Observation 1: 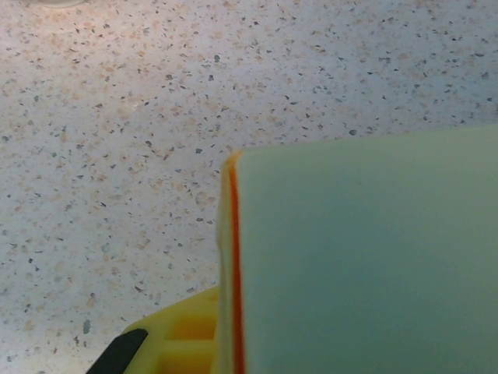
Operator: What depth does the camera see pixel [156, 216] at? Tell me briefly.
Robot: 0.140 m or so.
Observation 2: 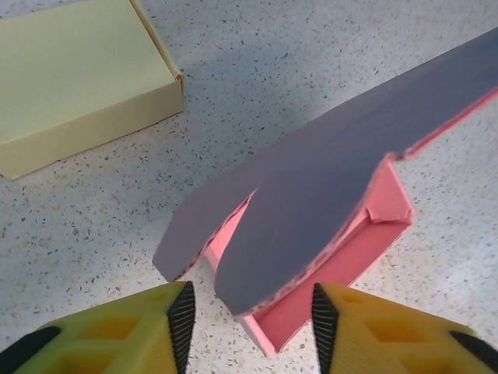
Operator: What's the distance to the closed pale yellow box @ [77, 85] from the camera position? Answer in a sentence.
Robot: It's about 0.220 m away.
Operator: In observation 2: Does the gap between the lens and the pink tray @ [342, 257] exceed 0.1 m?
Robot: Yes
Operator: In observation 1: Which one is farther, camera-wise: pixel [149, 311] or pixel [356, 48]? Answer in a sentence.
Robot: That's pixel [356, 48].
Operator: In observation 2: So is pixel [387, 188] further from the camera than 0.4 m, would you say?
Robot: No
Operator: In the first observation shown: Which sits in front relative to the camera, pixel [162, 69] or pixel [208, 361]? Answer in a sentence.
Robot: Pixel [208, 361] is the nearer one.
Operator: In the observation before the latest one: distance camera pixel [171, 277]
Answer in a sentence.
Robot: The camera is 0.133 m from pixel [171, 277].
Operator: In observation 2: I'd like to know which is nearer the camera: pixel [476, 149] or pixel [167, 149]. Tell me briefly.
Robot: pixel [167, 149]
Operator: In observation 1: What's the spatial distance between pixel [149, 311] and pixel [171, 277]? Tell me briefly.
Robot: Looks like 0.017 m.
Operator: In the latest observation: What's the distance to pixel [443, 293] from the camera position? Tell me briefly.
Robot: Roughly 0.259 m.
